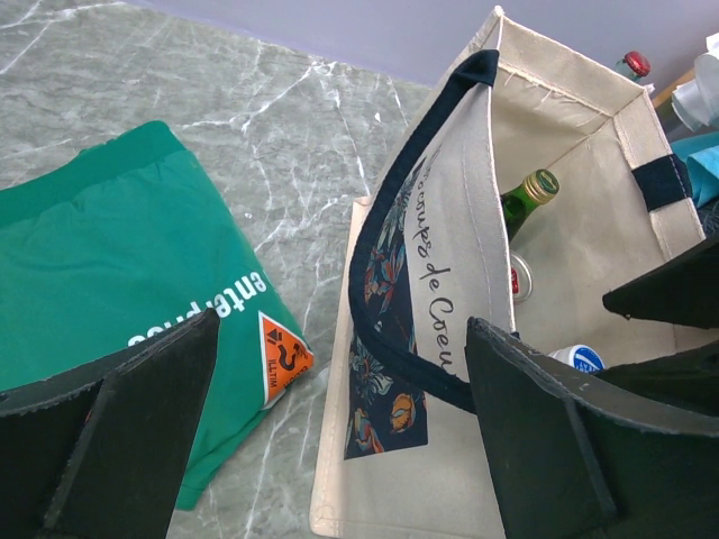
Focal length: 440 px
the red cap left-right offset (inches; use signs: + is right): 10.5
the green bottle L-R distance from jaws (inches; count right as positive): 6.0
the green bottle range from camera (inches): 14.3
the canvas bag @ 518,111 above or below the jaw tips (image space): above
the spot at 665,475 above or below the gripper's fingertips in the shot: below
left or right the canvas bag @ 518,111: right
